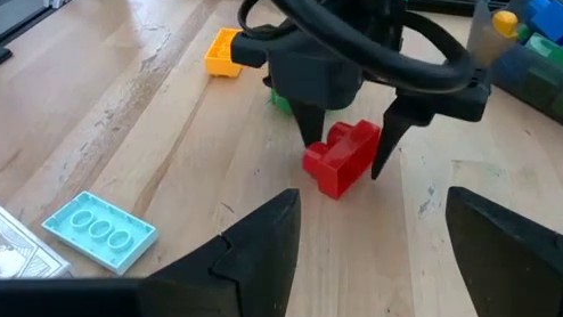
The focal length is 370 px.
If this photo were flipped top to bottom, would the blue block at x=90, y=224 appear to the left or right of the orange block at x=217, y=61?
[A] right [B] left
B
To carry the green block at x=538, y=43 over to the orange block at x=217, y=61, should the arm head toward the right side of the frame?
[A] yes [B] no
B
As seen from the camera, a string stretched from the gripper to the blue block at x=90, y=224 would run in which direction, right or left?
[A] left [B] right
A
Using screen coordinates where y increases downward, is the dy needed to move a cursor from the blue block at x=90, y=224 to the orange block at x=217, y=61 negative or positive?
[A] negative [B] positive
A
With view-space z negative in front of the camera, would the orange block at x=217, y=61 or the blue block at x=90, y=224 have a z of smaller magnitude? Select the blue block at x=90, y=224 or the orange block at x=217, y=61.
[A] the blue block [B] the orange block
A
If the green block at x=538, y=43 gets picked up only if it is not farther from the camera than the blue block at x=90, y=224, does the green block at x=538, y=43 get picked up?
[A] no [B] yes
A
